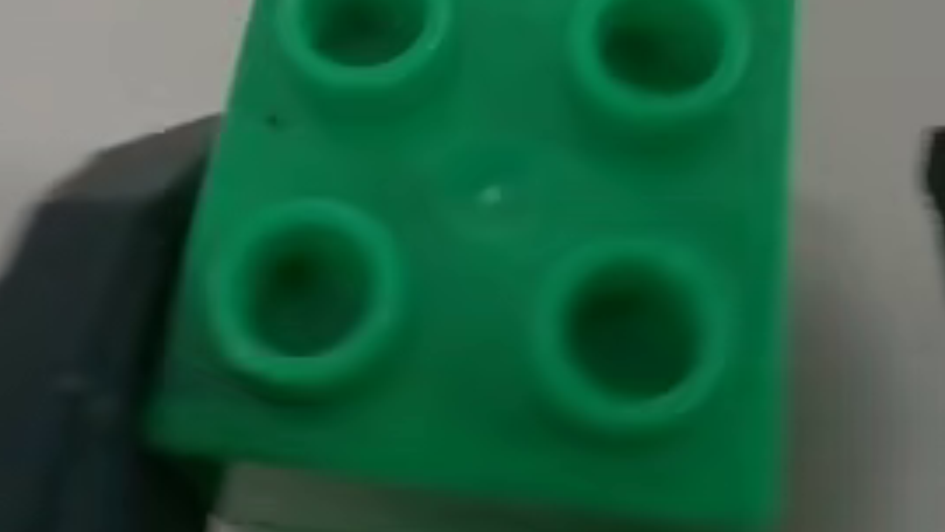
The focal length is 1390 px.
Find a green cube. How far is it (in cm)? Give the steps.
Position in the image: (481, 330)
Endpoints: (192, 246), (784, 300)
Size in the image = √((784 − 192)² + (300 − 246)²) = 594 px
Real size ≈ 3.4 cm
Distance from the camera = focal length × real size / size in the image = 1390 × 3.4 / 594 = 8.0 cm
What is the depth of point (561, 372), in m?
0.07
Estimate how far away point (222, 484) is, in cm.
7.9
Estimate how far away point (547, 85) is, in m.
0.08
